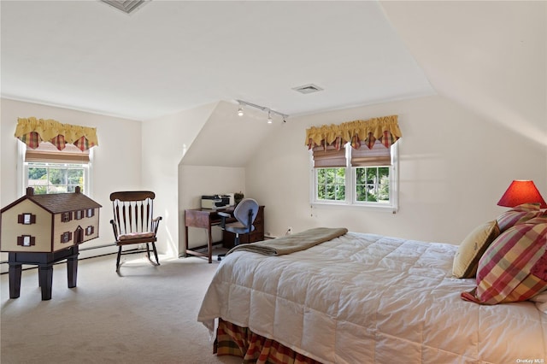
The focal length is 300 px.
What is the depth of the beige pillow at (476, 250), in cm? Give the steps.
Edges: (494, 219), (458, 278)
True span ≈ 38.1 cm
Span in the image = √((494 - 458)² + (278 - 219)²) = 69 px
Depth = focal length · true span / span in the image = 300 · 38.1 / 69 = 165.7 cm
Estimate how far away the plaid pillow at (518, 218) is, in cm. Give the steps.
Edges: (497, 224), (539, 205)
True span ≈ 26.2 cm
Span in the image = √((539 - 497)² + (224 - 205)²) = 46 px
Depth = focal length · true span / span in the image = 300 · 26.2 / 46 = 170.9 cm
